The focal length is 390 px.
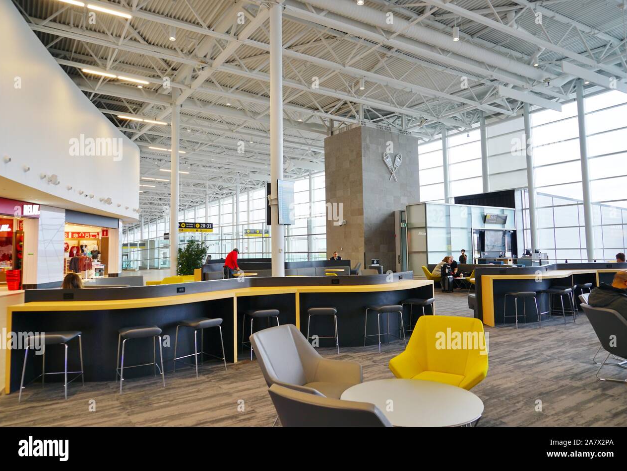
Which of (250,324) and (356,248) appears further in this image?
(356,248)

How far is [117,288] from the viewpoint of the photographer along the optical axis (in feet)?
15.1

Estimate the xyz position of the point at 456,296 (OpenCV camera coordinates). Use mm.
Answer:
(4116, 1762, 11208)

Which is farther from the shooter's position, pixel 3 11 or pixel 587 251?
pixel 587 251

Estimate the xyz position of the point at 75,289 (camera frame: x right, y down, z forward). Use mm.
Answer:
(-2743, 627, 4526)

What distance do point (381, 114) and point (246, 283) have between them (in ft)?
46.5

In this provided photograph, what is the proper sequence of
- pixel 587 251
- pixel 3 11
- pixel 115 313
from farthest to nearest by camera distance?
pixel 587 251 → pixel 3 11 → pixel 115 313

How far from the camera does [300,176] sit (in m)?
27.2

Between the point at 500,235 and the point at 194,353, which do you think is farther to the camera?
the point at 500,235

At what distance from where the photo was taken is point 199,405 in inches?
144

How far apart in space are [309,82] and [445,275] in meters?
7.89

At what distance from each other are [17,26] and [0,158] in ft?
9.18

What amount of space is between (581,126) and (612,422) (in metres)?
14.2

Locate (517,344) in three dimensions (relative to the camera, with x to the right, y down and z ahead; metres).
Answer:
(3.07, 1.64, 5.87)

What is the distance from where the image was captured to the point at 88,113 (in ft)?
40.9

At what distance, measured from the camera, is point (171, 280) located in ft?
24.9

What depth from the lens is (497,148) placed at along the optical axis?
56.3 ft

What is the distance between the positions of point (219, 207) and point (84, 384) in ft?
106

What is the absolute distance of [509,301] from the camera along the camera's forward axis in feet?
25.0

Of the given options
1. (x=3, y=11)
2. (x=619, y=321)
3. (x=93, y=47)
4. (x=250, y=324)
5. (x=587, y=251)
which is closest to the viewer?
(x=619, y=321)

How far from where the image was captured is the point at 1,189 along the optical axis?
938cm

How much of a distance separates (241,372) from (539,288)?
6.18m

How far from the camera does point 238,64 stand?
12055 millimetres
